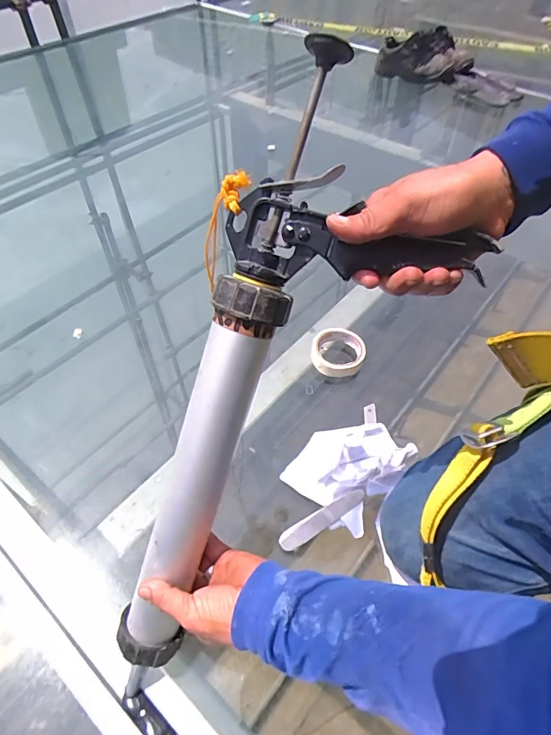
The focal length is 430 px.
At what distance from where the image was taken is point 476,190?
293 mm

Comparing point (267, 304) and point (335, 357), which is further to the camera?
point (335, 357)

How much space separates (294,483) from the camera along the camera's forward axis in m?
0.615

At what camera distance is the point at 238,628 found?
351mm

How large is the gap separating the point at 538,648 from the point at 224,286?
0.979 ft

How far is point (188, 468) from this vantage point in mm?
385

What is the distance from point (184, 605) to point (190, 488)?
99 mm

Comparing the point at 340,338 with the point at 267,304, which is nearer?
the point at 267,304

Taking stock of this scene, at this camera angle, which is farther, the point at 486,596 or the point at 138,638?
the point at 138,638

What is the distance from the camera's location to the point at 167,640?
0.430 m

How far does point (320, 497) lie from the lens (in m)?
0.604

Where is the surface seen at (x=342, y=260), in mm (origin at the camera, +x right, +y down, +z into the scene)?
(52, -83, 338)

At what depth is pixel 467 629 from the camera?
9.89 inches

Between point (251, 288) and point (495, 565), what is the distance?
0.365 metres

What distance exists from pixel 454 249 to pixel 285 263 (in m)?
0.129

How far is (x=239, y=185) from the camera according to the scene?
362 millimetres

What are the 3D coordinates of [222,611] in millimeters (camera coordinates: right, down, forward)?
(-45, 206, 366)

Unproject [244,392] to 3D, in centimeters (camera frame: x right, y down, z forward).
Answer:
(-2.7, 2.2, 37.7)

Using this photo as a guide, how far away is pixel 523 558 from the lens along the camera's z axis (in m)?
0.422

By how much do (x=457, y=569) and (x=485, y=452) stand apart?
0.442 ft

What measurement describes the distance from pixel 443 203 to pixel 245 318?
0.163m

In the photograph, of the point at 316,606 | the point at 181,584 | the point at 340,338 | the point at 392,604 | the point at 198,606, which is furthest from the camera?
the point at 340,338

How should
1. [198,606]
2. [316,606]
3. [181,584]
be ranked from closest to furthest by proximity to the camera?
[316,606] < [198,606] < [181,584]
